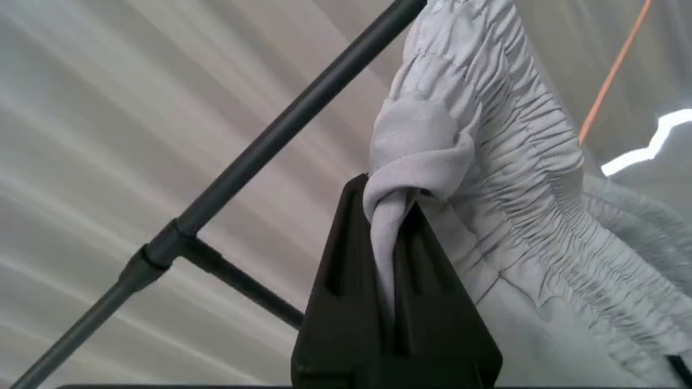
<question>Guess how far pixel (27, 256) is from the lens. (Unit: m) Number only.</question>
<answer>0.904</answer>
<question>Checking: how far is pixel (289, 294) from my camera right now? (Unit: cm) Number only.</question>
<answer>113.5</answer>
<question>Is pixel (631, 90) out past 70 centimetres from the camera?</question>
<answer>yes</answer>
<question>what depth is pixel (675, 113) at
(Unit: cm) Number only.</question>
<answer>125.8</answer>
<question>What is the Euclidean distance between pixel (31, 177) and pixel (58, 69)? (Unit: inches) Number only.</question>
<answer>10.7</answer>
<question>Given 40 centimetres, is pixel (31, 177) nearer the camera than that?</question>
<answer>no</answer>
